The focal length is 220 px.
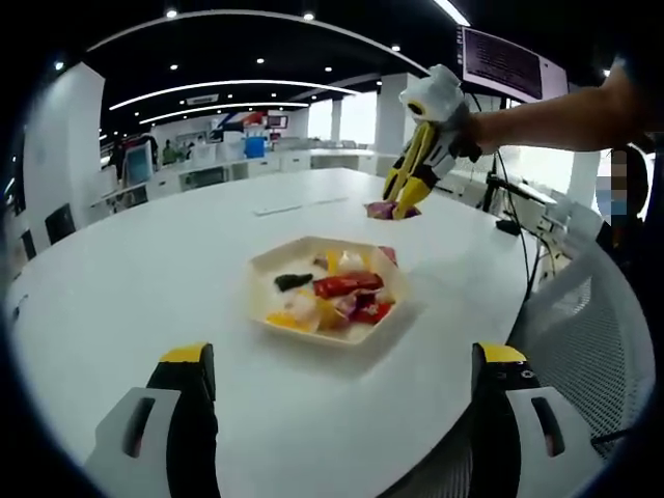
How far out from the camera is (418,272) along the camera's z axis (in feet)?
1.15

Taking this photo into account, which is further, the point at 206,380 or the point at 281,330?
the point at 281,330

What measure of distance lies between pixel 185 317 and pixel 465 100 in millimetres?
462

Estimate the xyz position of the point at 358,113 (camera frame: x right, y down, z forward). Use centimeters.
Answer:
(48.3, -382.2, 515.6)

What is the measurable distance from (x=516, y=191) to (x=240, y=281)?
3.204 feet

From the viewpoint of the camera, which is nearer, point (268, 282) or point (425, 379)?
point (425, 379)

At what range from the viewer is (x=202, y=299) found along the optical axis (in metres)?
0.26

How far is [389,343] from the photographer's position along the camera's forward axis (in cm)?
22.3

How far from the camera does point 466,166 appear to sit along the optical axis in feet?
12.27

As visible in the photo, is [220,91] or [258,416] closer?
[258,416]

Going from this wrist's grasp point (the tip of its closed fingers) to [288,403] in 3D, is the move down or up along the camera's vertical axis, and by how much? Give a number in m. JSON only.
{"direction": "down", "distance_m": 0.082}

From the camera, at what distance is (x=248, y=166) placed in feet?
7.03

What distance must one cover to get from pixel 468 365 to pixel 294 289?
0.781ft

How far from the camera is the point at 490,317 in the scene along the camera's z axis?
252mm

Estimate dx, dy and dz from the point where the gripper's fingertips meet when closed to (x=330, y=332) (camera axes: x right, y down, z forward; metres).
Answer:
(-0.009, 0.036, 0.103)

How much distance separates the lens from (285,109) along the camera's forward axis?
228.73 inches

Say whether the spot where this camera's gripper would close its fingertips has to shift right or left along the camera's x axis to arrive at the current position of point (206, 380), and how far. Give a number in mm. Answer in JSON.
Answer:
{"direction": "left", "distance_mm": 57}

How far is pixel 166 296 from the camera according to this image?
25.2cm

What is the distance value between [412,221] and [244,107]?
7.40 meters

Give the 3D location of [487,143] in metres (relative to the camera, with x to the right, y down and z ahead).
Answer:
(0.205, -0.153, 0.229)

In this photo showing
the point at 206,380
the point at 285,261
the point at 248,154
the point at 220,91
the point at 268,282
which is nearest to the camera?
the point at 206,380

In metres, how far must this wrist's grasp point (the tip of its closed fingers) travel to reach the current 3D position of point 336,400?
0.09

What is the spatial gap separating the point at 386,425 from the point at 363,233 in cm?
38.3

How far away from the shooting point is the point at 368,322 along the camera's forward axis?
0.24 m

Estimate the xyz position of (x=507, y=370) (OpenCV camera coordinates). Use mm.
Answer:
(68, 48, 60)

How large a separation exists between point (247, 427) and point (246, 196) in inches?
28.72

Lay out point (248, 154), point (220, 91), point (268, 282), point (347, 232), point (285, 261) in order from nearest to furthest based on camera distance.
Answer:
point (268, 282) → point (285, 261) → point (347, 232) → point (248, 154) → point (220, 91)
